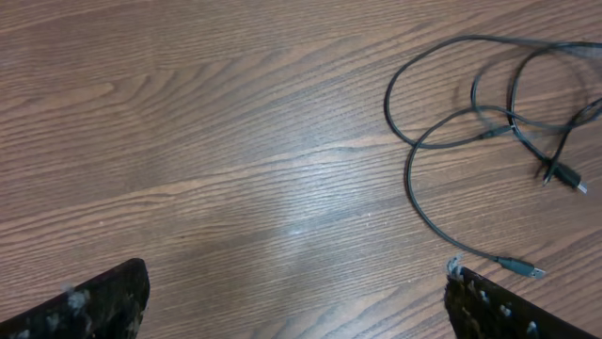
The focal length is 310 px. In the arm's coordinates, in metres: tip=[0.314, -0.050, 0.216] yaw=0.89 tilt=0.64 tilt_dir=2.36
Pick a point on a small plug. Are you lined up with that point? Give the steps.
Small plug: pixel (519, 266)
Where the gripper would land if lowered vertically: (283, 241)
Offset right in the image ≈ 0.253 m
Offset up in the image ≈ -0.025 m
Image right, in the arm's axes = (cos(yaw), sin(yaw)) = (cos(0.89), sin(0.89)) = (0.629, 0.777)
Image up, in the arm's axes = (-sin(yaw), cos(yaw)) = (-0.777, 0.629)
Move = offset right × image right + offset up × image up = 0.253 × (0.629, 0.777) + (-0.025) × (-0.777, 0.629) = (0.179, 0.181) m
New position = tip + move = (0.314, -0.050) + (0.179, 0.181) = (0.493, 0.131) m
Distance to move = √(0.179² + 0.181²) = 0.255 m
Lined up (within 0.02 m)? 0.255 ≥ 0.02, so no
